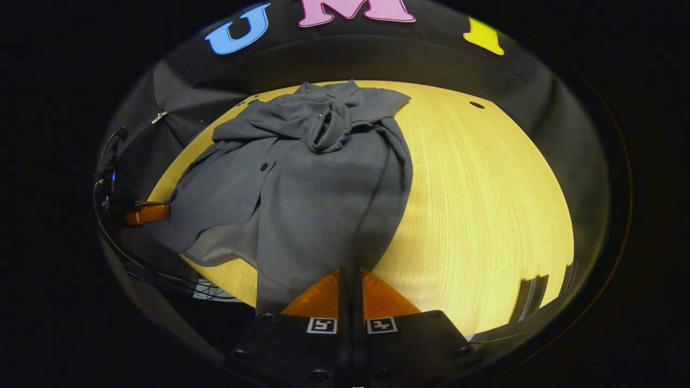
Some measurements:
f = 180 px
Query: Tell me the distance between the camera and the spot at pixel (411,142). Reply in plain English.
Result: The spot at pixel (411,142) lies at roughly 27.4 centimeters from the camera.
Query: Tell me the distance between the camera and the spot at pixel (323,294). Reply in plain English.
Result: The spot at pixel (323,294) lies at roughly 9.7 centimeters from the camera.
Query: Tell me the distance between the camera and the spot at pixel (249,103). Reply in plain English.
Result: The spot at pixel (249,103) lies at roughly 55.8 centimeters from the camera.
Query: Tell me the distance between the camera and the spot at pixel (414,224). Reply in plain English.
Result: The spot at pixel (414,224) lies at roughly 18.1 centimeters from the camera.
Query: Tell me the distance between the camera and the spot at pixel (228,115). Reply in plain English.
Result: The spot at pixel (228,115) lies at roughly 53.9 centimeters from the camera.
